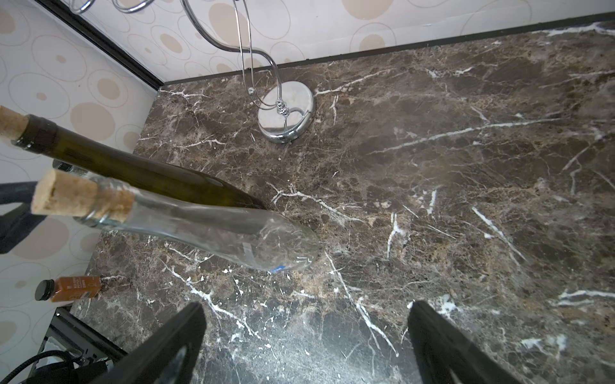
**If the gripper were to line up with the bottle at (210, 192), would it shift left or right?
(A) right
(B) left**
B

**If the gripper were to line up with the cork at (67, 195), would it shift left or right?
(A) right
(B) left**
B

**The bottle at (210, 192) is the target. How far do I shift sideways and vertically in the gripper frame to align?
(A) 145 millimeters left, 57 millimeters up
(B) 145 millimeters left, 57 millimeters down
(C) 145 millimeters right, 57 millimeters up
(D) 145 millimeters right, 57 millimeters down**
B

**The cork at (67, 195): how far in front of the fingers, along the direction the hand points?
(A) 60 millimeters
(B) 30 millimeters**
B

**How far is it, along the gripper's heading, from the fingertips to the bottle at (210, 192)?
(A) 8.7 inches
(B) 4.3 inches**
A

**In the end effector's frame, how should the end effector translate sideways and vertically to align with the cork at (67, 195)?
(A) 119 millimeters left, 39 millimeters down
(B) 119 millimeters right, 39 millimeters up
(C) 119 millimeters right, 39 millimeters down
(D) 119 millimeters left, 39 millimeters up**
D

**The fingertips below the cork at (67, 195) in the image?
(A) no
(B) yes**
B

